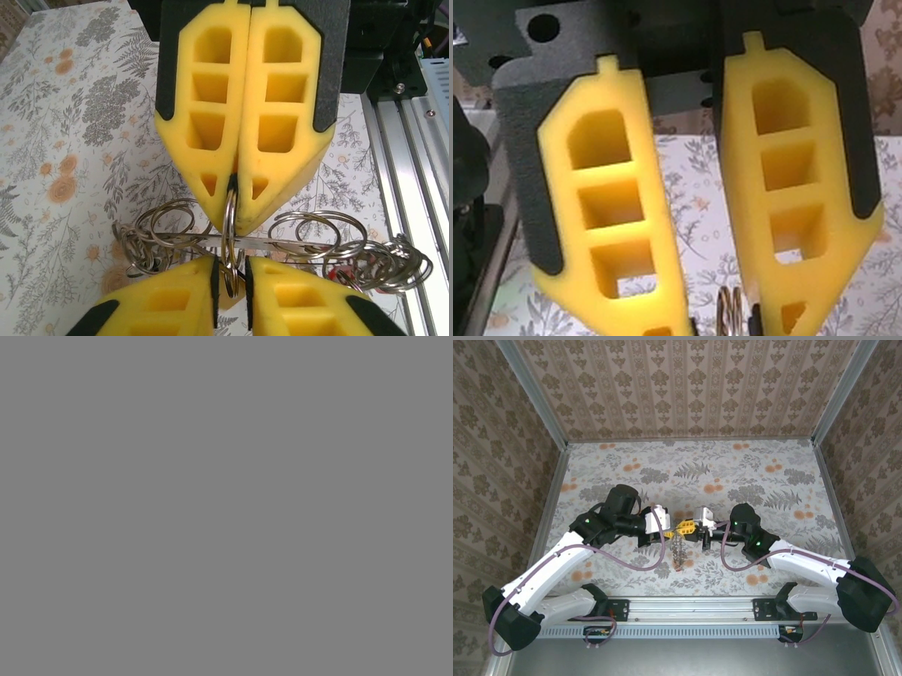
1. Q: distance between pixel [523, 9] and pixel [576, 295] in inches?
2.1 in
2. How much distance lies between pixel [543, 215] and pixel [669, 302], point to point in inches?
1.1 in
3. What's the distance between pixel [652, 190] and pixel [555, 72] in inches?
1.1 in
